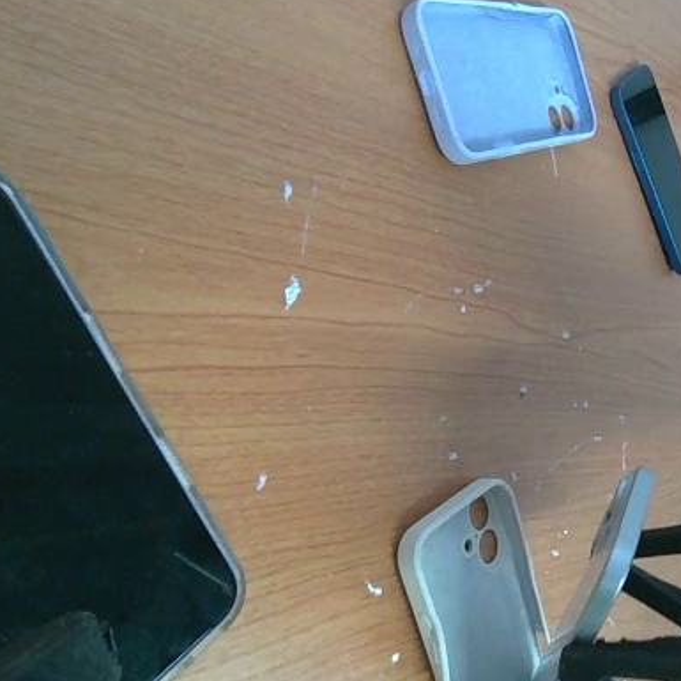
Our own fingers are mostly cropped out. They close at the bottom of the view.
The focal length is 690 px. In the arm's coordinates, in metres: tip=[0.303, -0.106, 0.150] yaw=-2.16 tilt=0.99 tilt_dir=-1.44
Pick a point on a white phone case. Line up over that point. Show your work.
White phone case: at (476, 598)
Going straight down, the gripper lands at: (65, 585)
Error right in the image: about 0.185 m
Error up in the image: about -0.021 m
Image right, in the arm's axes = (cos(yaw), sin(yaw)) = (cos(-2.16), sin(-2.16)) = (-0.556, -0.831)
Image up, in the arm's axes = (-sin(yaw), cos(yaw)) = (0.831, -0.556)
Move = error right * image right + error up * image up = 0.185 * (-0.556, -0.831) + (-0.021) * (0.831, -0.556) = (-0.120, -0.142) m
New position = tip + move = (0.303, -0.106) + (-0.120, -0.142) = (0.183, -0.248) m
Distance to move = sqrt((-0.120)^2 + (-0.142)^2) = 0.186 m
Lined up to begin with (within 0.02 m)? 0.186 >= 0.02, so no
